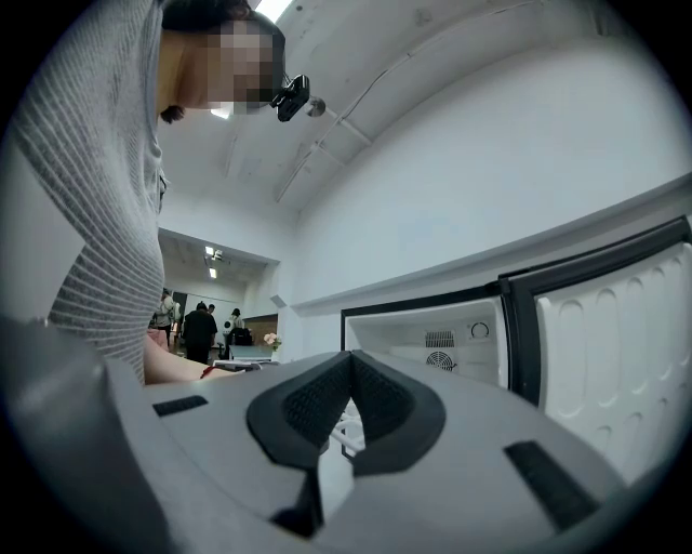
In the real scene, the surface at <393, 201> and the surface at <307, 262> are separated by 130.4 cm, point to point.
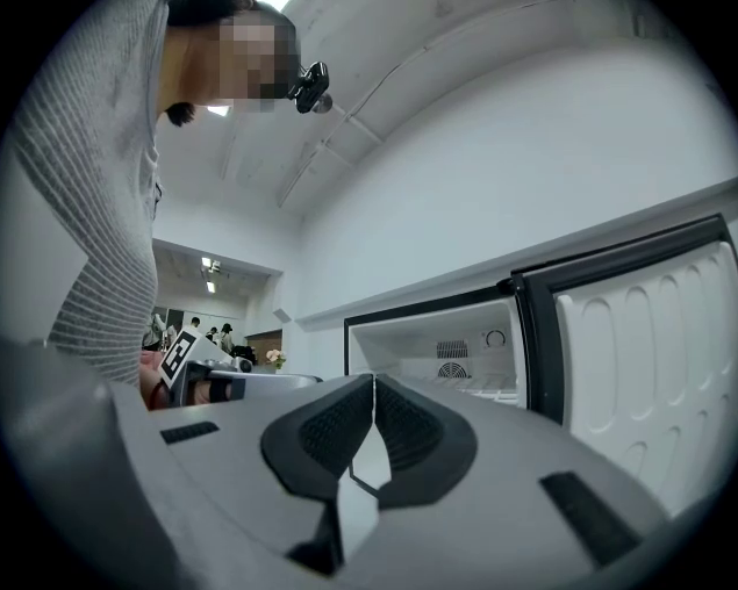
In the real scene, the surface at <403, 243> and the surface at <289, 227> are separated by 218.8 cm, point to point.
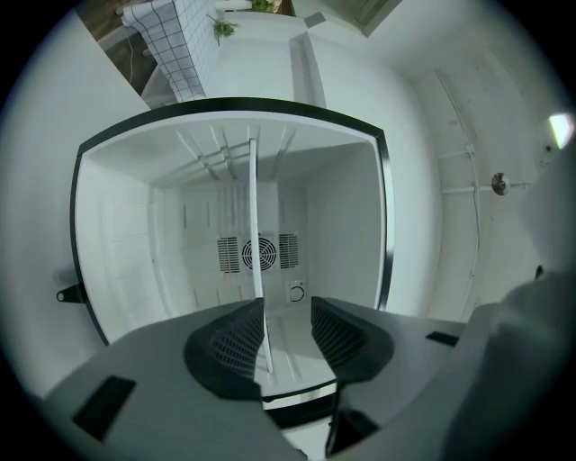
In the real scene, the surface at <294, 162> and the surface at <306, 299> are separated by 34.8 cm, point to point.
